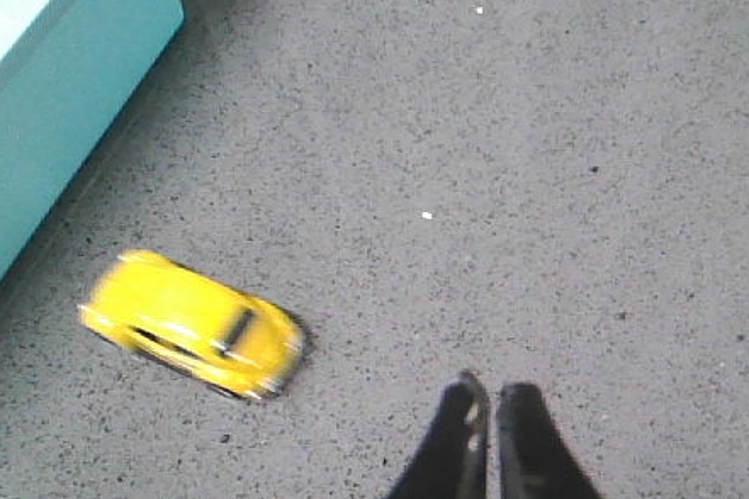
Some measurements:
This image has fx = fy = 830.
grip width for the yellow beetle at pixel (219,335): 4.5 centimeters
